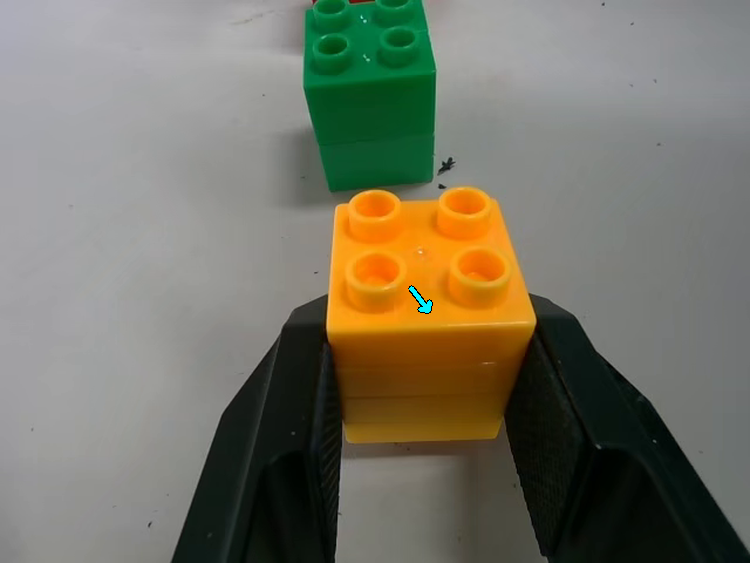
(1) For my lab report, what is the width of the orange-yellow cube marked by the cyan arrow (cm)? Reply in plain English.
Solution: To fit around the orange-yellow cube marked by the cyan arrow, the fingers should spread 3.2 cm.
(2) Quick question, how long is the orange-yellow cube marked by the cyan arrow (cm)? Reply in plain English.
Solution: The longest side of the orange-yellow cube marked by the cyan arrow is approximately 4.8 cm.
